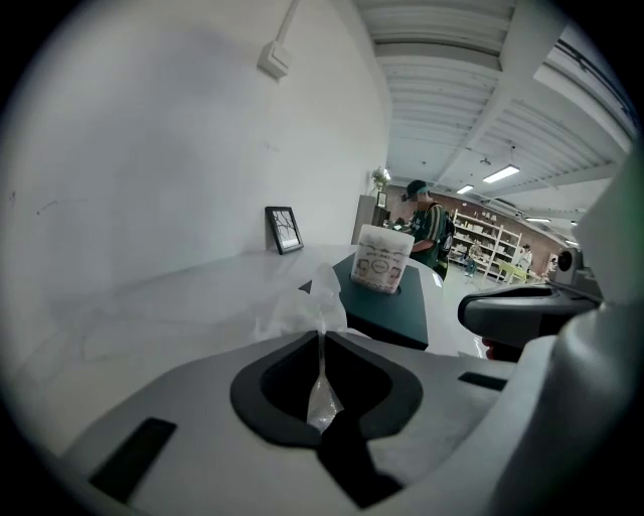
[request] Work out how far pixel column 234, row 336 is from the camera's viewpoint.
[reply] 6.7in.
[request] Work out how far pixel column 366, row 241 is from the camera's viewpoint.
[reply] 7.6in.
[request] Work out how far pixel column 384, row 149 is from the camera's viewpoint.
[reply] 58.2in.
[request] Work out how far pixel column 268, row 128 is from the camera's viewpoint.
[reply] 13.1in.
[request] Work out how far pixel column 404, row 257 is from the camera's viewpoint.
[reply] 7.1in.
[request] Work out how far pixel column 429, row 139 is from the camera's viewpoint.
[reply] 78.2in.
